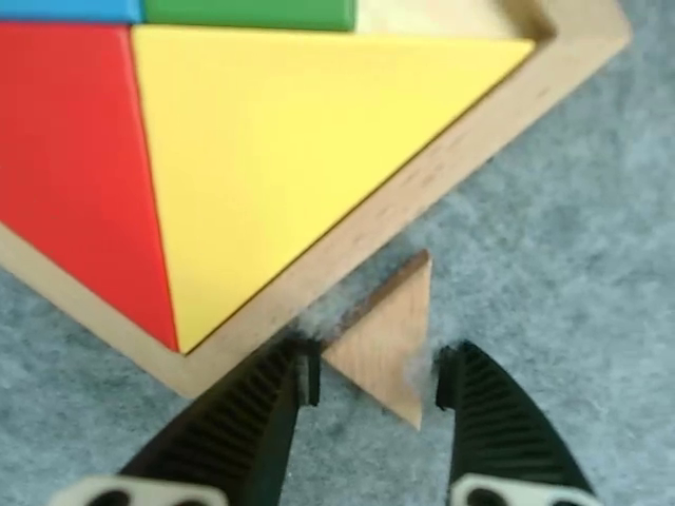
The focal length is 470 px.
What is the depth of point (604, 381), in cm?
12.3
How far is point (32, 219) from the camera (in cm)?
9.7
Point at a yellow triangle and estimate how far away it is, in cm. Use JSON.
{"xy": [307, 138], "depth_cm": 8.9}
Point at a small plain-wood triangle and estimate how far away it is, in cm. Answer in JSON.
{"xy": [385, 337], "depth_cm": 11.3}
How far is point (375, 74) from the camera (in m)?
0.084
